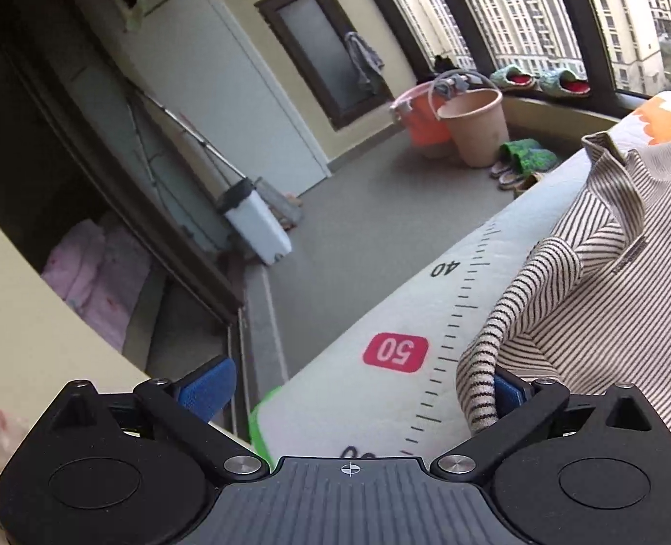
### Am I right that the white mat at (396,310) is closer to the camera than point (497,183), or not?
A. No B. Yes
B.

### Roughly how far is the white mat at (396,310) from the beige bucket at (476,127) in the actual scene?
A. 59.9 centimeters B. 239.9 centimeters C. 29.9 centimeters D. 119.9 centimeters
D.

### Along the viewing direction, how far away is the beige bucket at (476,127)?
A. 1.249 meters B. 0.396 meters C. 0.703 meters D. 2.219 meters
A.

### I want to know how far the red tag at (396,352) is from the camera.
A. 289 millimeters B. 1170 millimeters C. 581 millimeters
A.

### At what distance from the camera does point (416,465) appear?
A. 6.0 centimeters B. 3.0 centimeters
A.

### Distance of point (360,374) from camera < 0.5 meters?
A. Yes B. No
A.

